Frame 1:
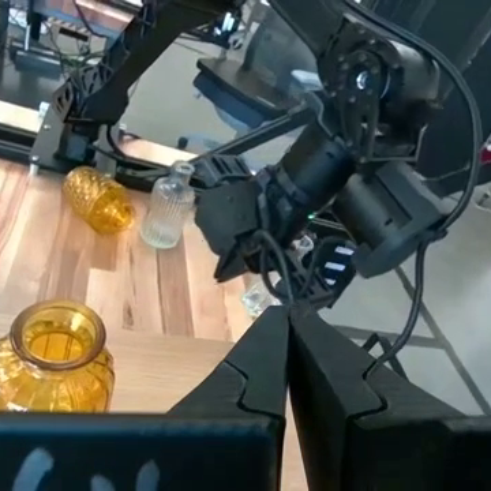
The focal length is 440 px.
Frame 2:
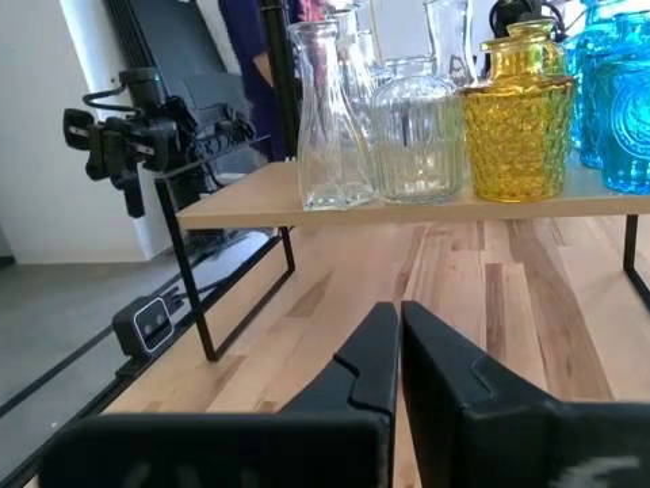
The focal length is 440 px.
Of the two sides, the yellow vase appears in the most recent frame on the right.
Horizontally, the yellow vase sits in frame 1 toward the left.
